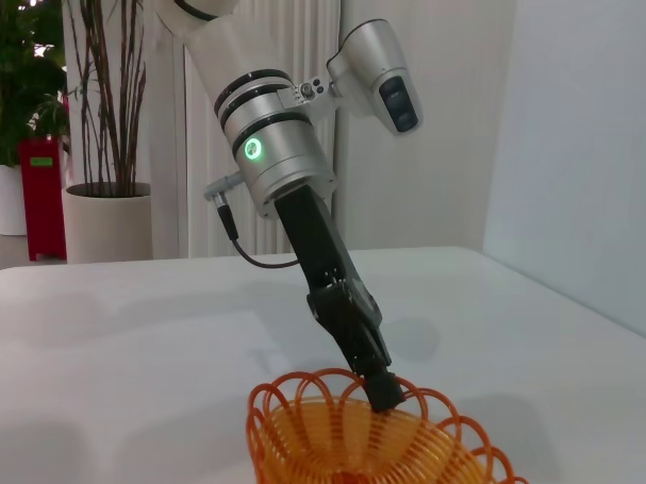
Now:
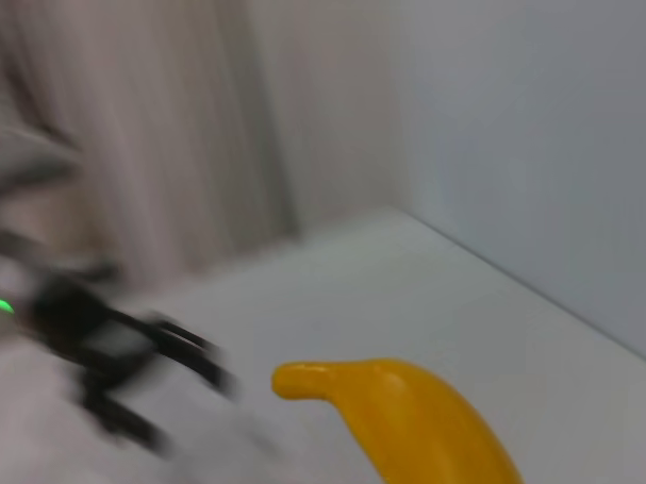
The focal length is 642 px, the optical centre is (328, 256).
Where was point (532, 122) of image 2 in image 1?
[595, 113]
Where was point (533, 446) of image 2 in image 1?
[562, 399]
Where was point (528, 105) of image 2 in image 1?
[593, 96]
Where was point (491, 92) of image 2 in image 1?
[554, 89]
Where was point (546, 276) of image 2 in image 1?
[585, 280]
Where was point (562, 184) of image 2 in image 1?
[618, 174]
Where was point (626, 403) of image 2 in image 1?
out of view
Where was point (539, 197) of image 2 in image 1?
[589, 193]
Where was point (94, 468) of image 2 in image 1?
[81, 347]
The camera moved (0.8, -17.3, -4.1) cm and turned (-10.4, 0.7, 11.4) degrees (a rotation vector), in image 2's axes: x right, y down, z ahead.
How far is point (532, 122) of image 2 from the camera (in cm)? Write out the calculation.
Same point in image 1: (595, 113)
Lens distortion: small
Without the rotation = (595, 113) rotated by (10.4, -0.7, -11.4) degrees = (556, -68)
Disparity in y = -68 - 122 = -190 px
Pixels from centre = -68 - 256 = -324 px
Depth = (focal length * move down - pixels from centre * move ahead) / disparity = (642 * (-17.3) - (-324) * (-4.1)) / (-190) = (-11106.6 - 1328.4) / (-190) = -12435 / (-190) = 65.4 cm
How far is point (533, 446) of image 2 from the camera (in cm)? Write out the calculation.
Same point in image 1: (562, 399)
Lens distortion: small
Without the rotation = (562, 399) rotated by (10.4, -0.7, -11.4) degrees = (561, 234)
Disparity in y = 234 - 446 = -212 px
Pixels from centre = 234 - 256 = -22 px
Depth = (focal length * move down - pixels from centre * move ahead) / disparity = (642 * (-17.3) - (-22) * (-4.1)) / (-212) = (-11106.6 - 90.2) / (-212) = -11196.8 / (-212) = 52.8 cm
